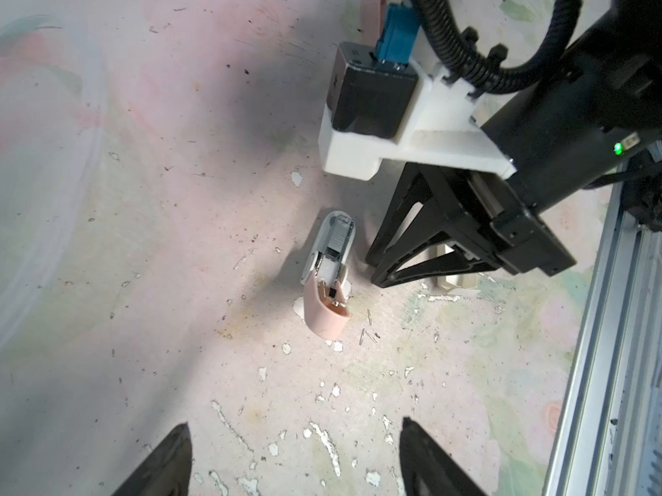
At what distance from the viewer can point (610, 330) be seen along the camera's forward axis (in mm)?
325

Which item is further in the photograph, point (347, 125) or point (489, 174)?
point (489, 174)

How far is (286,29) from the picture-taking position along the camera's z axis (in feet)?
0.901

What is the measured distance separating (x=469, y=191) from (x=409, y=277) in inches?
2.59

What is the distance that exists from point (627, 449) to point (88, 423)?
45.5cm

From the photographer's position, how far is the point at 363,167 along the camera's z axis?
0.145 meters

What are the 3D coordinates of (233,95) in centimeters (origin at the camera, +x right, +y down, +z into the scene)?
(-8.4, -11.8, 23.9)

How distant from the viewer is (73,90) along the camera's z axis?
0.640 ft

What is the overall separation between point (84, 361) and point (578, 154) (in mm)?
291

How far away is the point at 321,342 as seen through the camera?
0.711ft

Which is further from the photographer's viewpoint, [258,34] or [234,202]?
[258,34]

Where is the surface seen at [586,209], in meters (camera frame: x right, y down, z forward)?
(0.274, -0.037, 0.356)

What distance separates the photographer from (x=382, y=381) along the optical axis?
0.227m

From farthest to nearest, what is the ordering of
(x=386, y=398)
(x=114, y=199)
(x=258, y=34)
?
(x=258, y=34), (x=386, y=398), (x=114, y=199)

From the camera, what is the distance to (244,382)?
0.190 metres

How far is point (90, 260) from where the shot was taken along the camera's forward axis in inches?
6.81

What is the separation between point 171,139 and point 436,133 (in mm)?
186

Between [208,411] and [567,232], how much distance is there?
1.246ft

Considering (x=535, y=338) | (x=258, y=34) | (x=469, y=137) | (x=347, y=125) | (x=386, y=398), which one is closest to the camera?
(x=347, y=125)

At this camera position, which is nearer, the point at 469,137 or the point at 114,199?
the point at 469,137

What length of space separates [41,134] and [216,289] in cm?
15.7

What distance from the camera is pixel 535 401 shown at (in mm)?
276

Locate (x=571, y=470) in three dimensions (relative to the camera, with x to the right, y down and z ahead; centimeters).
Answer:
(21.1, 18.5, 27.2)
